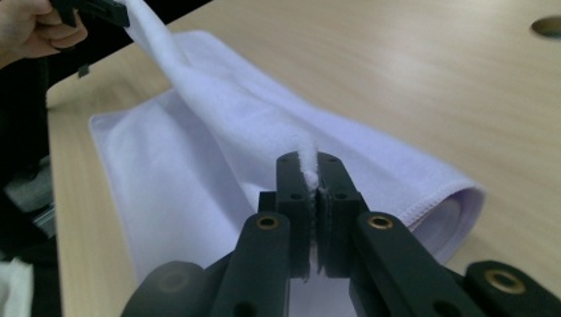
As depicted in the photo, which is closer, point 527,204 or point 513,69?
point 527,204

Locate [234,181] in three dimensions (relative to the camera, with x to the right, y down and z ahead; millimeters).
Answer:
(-42, 20, 260)

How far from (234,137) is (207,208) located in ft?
0.314

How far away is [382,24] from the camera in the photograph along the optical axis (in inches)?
14.89

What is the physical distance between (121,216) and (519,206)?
1.066 feet

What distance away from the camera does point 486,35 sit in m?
0.312

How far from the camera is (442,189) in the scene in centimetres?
14.0

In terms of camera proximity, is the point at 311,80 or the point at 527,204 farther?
the point at 311,80

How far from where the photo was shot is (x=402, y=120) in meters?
0.264

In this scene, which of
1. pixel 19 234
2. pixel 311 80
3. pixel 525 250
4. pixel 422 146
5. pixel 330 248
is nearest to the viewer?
pixel 330 248

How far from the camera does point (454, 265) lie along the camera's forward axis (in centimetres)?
17.7

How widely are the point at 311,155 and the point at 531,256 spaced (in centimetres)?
15.6

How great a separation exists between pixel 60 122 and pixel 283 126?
1.384 feet

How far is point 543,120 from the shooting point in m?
0.227

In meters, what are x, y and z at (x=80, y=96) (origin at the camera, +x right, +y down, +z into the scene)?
(-0.328, -0.102, 0.469)

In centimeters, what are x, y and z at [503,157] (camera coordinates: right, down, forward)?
(16.8, -0.1, 21.5)

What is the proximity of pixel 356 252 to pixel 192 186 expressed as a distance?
0.722 ft

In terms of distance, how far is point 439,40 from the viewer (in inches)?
12.86

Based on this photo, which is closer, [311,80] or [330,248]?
[330,248]

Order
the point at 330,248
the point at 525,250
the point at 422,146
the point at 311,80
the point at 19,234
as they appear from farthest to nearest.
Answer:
the point at 19,234
the point at 311,80
the point at 422,146
the point at 525,250
the point at 330,248

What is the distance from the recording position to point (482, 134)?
0.233 meters

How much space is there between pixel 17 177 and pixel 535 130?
209.5 cm

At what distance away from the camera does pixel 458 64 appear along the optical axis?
293mm
